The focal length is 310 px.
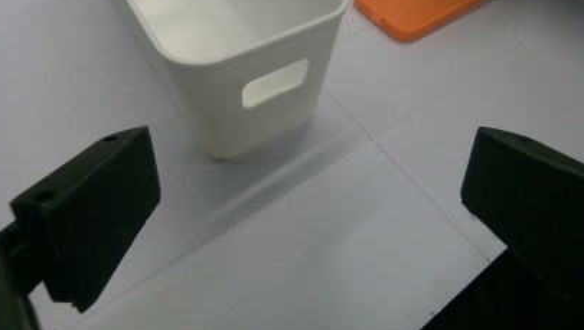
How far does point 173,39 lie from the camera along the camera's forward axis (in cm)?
26.5

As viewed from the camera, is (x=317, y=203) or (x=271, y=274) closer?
(x=271, y=274)

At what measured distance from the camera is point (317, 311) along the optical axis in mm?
171

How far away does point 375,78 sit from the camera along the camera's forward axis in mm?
256

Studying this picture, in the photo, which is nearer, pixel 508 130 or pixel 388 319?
pixel 388 319

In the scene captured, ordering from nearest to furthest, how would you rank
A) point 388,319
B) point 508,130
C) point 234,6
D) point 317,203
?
point 388,319 < point 317,203 < point 508,130 < point 234,6

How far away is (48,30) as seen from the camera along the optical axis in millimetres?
264

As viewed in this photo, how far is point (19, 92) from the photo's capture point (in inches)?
9.10

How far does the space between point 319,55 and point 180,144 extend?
11.4 cm

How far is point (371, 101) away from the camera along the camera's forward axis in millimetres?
244

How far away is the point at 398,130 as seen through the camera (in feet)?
0.76

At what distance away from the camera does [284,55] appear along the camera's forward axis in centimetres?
15.0

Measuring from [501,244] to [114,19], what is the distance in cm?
35.0

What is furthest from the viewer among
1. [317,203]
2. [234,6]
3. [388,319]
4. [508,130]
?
[234,6]

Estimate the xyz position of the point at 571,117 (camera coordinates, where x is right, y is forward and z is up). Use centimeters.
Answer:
(22.1, 24.7, 3.8)

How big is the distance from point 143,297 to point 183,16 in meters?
0.23

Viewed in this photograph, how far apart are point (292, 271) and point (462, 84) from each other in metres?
0.21

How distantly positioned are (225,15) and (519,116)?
0.858 ft

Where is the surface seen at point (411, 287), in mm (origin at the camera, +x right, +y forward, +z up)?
(69, 180, -70)

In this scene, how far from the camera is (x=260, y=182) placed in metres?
0.21

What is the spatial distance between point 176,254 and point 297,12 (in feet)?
0.55

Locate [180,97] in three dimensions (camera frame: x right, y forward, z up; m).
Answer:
(-0.056, 0.157, 0.034)

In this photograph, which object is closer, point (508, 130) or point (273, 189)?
point (273, 189)
